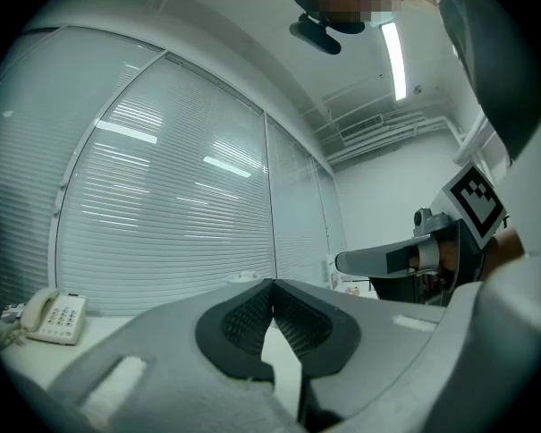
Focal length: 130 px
Note to self: check how much farther point column 274, row 111 is from the camera than point column 217, row 153. Measure in metres. Answer in a sentence.
The camera's distance to point column 274, row 111 is greater than its distance to point column 217, row 153 by 0.72 metres.
Note to self: check how much farther point column 379, row 190 is from the camera than point column 163, row 180. Measure in metres. Answer in a sentence.
The camera's distance to point column 379, row 190 is greater than its distance to point column 163, row 180 by 1.82 metres.
Note to self: check how much farther point column 365, row 160 is from the camera than point column 161, row 120. Measure in metres. Answer in a sentence.
The camera's distance to point column 365, row 160 is greater than its distance to point column 161, row 120 by 2.07 metres.
Please tell me the depth of point column 368, row 108 as seen from the camera. Measure in metres. Answer in a sentence.
Point column 368, row 108 appears at a camera distance of 1.93 metres.
Report the point-to-point distance between point column 217, row 153 and point column 368, row 108. Measure in metres. Reply in plain English.
Straight-line distance, point column 217, row 153 to point column 368, row 108: 3.18 metres.
